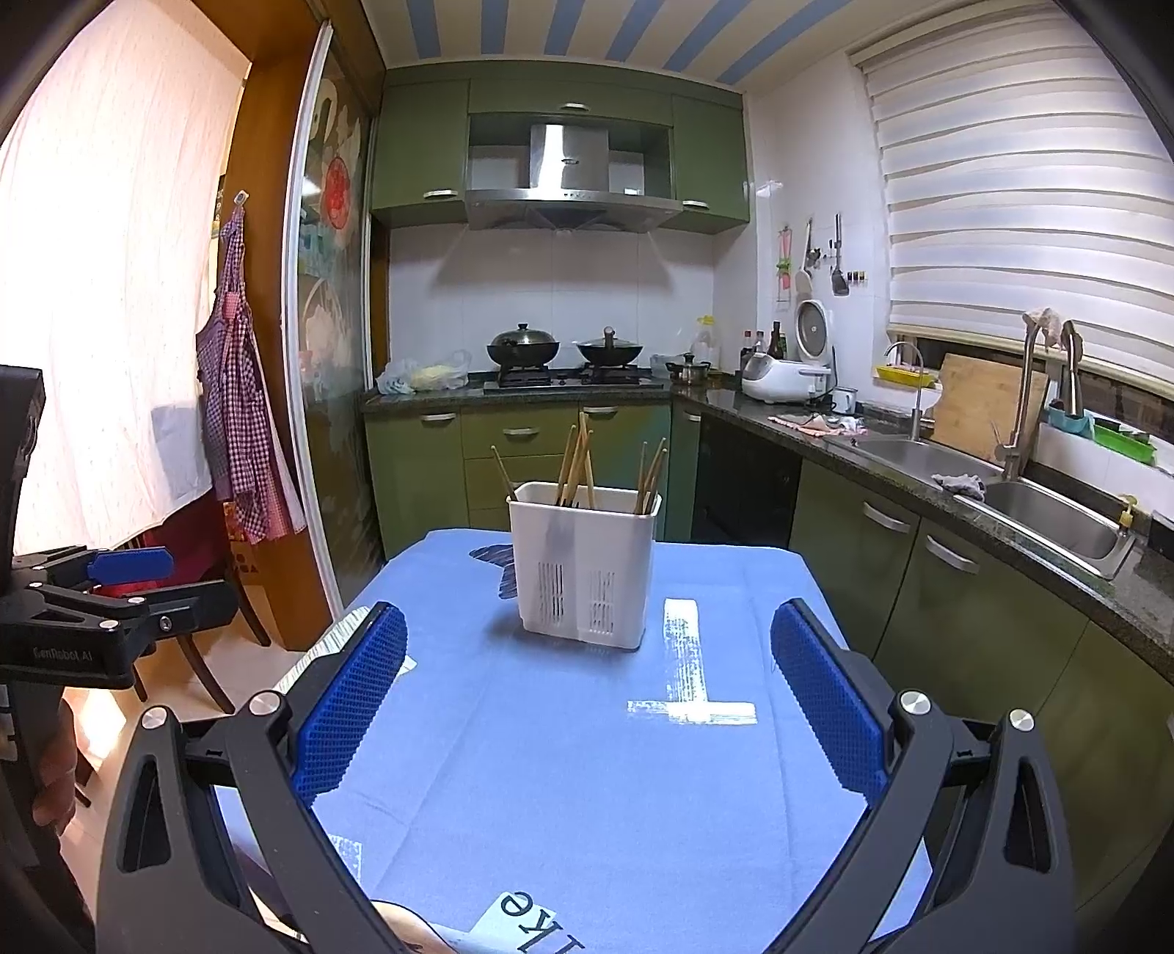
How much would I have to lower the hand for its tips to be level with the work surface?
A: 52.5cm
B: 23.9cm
B: 23.9cm
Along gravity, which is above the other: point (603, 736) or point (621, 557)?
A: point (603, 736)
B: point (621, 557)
B: point (621, 557)
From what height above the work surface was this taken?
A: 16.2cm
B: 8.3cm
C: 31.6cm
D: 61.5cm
C: 31.6cm
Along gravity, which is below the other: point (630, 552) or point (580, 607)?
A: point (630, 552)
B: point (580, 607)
B: point (580, 607)
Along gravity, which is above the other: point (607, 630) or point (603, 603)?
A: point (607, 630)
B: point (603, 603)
B: point (603, 603)
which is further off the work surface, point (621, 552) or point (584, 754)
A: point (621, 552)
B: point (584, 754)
A: point (621, 552)
